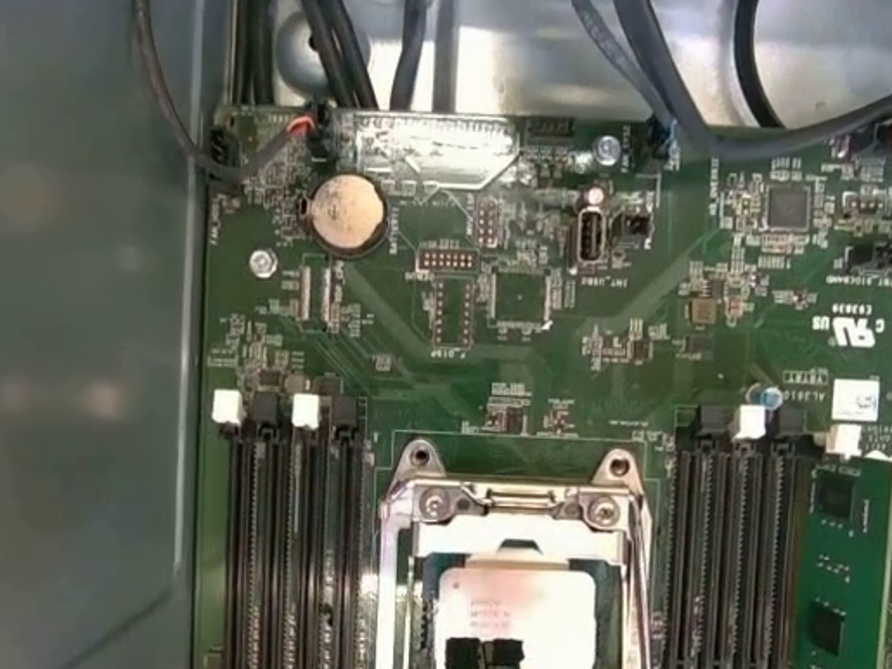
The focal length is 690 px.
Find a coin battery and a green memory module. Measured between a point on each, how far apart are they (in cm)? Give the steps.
Coin battery: pixel (350, 214), depth ≈ 18.6 cm
Green memory module: pixel (849, 621), depth ≈ 16.9 cm
Gap in the image plane ≈ 16.4 cm
Depth gap = 18.6 − 16.9 = 1.7 cm
Straight-line distance = √(gap in the image plane² + depth gap²) = √(16.4² + 1.7²) = 16.5 cm
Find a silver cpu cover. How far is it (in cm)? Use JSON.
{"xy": [511, 505], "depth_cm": 18.9}
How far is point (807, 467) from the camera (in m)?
0.185
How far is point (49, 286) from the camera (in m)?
0.124
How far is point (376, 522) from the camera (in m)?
0.192
